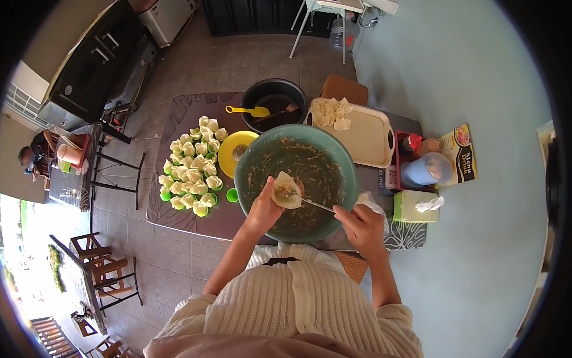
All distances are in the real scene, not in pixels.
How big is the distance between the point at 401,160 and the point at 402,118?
8.63 inches

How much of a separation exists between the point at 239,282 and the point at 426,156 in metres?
0.655

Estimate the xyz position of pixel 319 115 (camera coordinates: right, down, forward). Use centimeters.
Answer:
(12.8, -24.3, 67.7)

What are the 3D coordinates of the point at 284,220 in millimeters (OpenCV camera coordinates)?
(-5, 138, 617)

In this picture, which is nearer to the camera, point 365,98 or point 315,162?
point 315,162

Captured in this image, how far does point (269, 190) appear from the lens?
0.359m

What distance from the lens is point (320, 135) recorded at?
56.3cm

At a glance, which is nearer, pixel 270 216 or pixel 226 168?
pixel 270 216

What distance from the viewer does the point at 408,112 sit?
2.650 ft

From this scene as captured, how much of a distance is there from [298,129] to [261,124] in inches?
7.55

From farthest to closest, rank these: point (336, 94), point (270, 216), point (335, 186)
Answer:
point (336, 94)
point (335, 186)
point (270, 216)

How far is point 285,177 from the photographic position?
1.250ft

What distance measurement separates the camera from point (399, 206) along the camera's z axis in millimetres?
603

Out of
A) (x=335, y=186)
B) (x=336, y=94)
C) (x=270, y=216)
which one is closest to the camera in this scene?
(x=270, y=216)

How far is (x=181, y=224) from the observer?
2.009 feet

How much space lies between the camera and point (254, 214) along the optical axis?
34.0 cm

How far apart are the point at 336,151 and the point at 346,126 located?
0.588 ft

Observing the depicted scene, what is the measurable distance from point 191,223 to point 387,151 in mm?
820

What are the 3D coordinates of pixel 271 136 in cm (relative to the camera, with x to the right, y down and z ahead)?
(-4.5, -13.0, 55.7)

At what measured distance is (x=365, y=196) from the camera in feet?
2.067

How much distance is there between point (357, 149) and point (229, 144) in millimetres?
492

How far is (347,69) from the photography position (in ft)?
5.307

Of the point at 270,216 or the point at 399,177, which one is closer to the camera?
the point at 270,216
